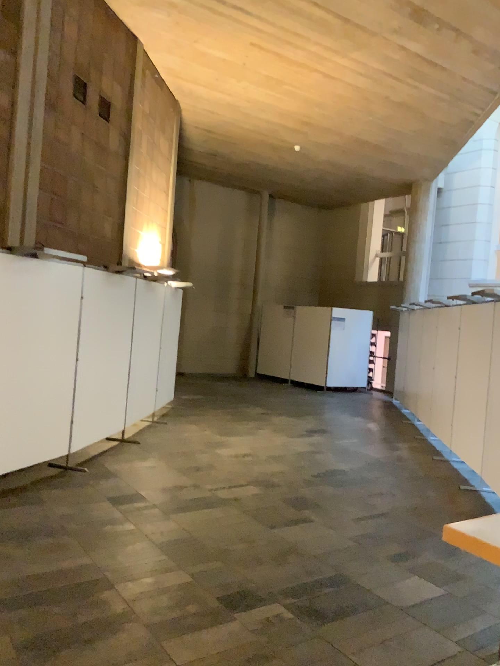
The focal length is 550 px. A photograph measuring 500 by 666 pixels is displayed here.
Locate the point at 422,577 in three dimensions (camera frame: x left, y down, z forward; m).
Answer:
(-1.08, 1.58, 3.47)

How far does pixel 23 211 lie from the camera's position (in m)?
4.86

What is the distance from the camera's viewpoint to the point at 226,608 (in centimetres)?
296

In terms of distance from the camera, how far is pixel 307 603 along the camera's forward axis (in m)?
3.08

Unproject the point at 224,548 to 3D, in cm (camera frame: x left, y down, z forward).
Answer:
(17, 147, 365)

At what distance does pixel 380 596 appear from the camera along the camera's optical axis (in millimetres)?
3221

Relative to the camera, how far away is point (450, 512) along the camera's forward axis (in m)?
4.66

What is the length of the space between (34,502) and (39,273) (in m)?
1.90

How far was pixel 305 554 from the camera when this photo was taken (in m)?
3.68

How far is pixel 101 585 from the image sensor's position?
307 centimetres

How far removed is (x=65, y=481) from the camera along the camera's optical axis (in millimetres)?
4664

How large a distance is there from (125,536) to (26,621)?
1061mm

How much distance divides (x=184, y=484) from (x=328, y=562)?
5.43ft

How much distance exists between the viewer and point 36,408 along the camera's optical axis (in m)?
4.79

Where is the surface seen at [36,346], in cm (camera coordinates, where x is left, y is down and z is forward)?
(183, 18, 477)
